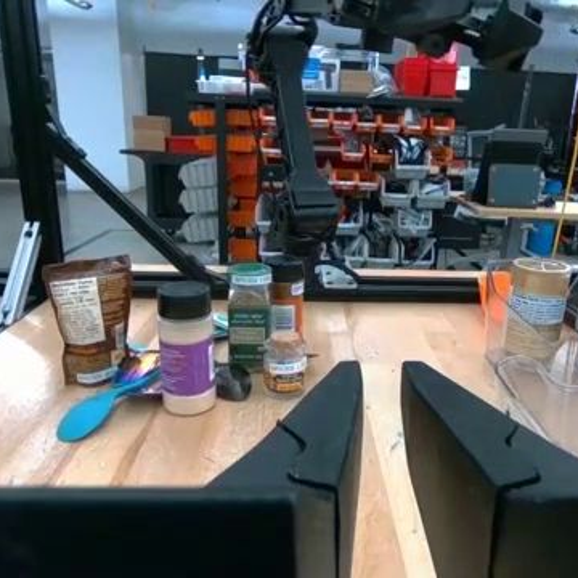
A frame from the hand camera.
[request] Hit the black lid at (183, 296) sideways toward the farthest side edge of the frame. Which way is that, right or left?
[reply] right
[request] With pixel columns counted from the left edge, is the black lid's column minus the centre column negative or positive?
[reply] negative
